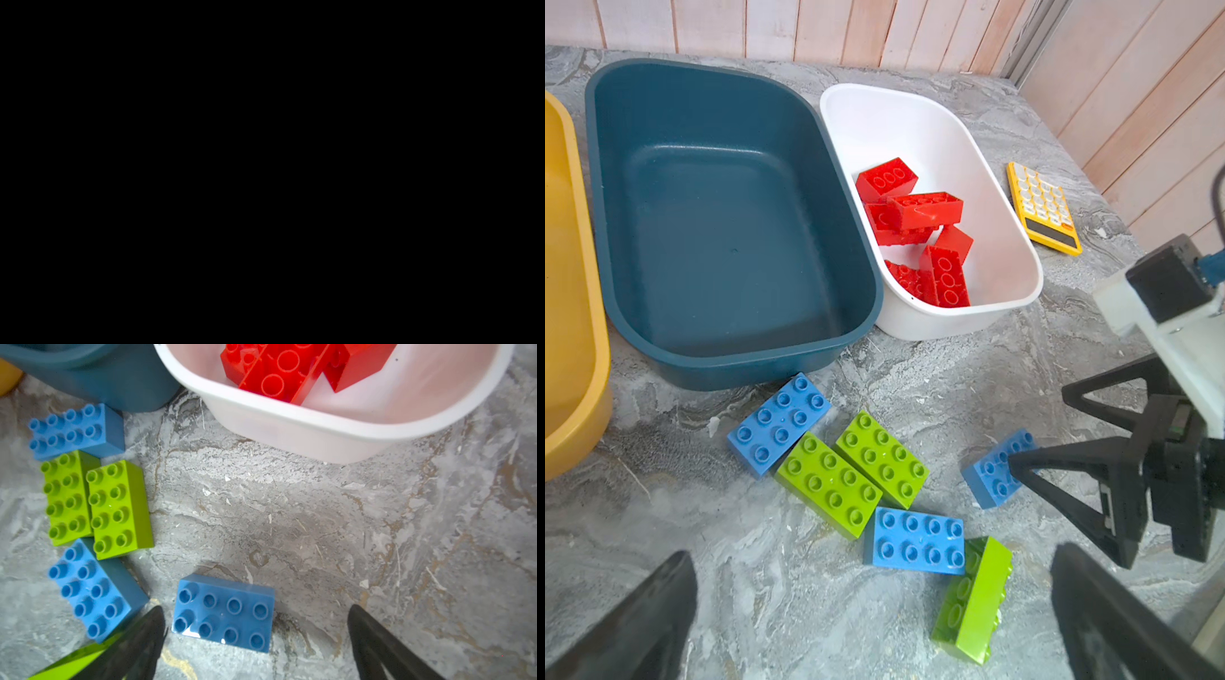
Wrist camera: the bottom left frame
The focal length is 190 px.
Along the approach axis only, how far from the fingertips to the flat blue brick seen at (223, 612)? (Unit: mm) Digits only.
17

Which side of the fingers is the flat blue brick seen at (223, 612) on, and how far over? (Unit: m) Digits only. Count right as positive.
-0.018

